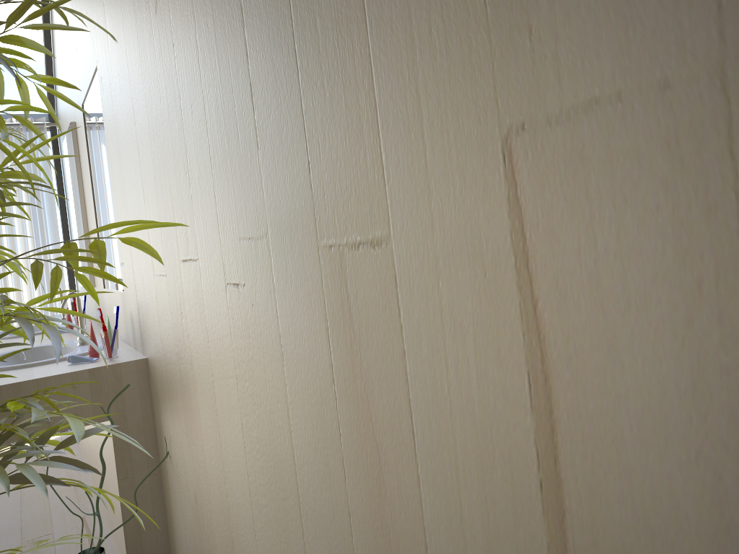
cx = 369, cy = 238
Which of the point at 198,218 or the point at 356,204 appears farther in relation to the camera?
the point at 198,218

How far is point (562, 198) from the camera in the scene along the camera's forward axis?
0.45m

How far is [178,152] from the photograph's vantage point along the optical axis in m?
1.43

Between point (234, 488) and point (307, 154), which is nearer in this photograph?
point (307, 154)

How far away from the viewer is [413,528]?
69cm

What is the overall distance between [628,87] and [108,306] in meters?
2.87

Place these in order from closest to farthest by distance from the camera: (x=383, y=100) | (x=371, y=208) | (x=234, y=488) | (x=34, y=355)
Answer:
(x=383, y=100), (x=371, y=208), (x=234, y=488), (x=34, y=355)

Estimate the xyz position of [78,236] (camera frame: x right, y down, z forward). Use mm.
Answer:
(-1648, -14, 3615)

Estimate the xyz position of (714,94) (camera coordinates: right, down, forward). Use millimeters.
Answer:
(188, -79, 349)

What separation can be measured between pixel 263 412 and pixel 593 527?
2.39 ft

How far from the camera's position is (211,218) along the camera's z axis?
1.25 m

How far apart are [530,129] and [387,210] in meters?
0.22

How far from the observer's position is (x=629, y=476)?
1.40 feet

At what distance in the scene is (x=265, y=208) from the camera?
0.98 m

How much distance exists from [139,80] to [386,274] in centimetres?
131

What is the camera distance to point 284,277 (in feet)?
3.09

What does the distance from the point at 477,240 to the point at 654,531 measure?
25cm

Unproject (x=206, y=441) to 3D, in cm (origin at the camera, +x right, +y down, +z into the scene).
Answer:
(-38, 48, 150)

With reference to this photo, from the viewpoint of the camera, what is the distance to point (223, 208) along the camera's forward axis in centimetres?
117

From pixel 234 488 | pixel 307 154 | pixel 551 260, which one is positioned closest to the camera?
pixel 551 260

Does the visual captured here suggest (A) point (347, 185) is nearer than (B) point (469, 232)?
No

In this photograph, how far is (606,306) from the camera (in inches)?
16.9

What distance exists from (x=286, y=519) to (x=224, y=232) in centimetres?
51
